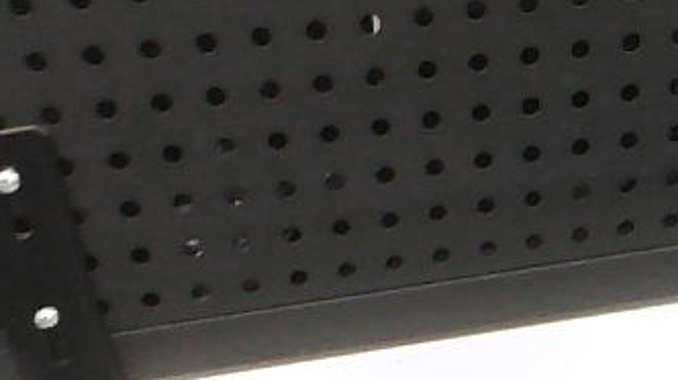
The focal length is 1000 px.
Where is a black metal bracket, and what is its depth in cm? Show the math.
Location: (19, 217)
Edges: (19, 374), (113, 352)
Size in the image = √((113 − 19)² + (374 − 352)²) = 97 px
True size ≈ 3.0 cm
Depth = focal length × true size / size in the image = 1000 × 3.0 / 97 = 30.9 cm
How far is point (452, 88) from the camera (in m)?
0.300
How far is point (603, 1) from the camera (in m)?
0.295
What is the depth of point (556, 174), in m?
0.319
